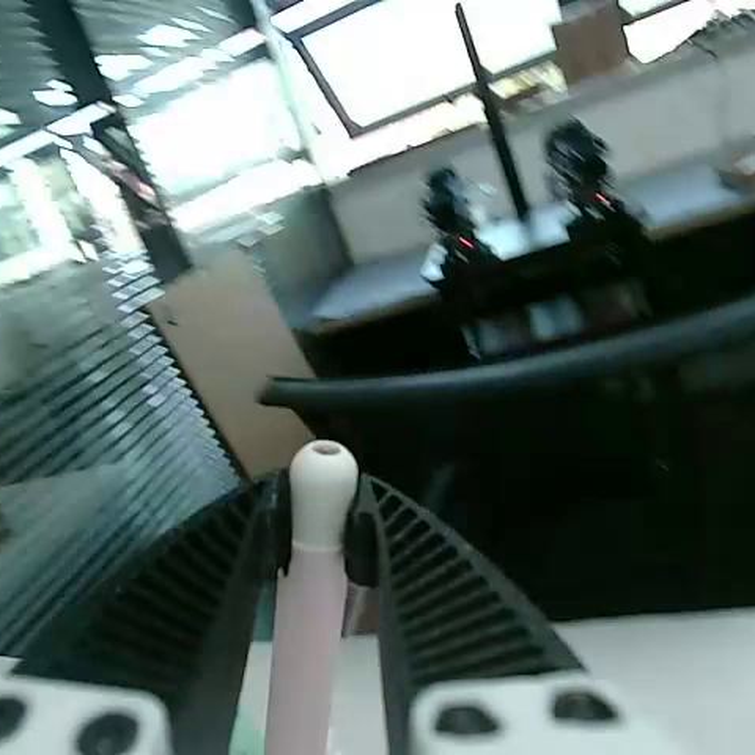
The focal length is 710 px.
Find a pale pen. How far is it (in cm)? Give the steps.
Location: (318, 607)
Edge pixels: (275, 595), (344, 601)
Size in pixels = √((344 - 275)² + (601 - 595)²) = 69 px
Real size ≈ 1.3 cm
Distance from the camera = focal length × real size / size in pixels = 710 × 1.3 / 69 = 13.4 cm
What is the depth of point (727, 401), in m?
0.618
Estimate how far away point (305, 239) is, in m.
2.085
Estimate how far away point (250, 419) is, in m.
1.366
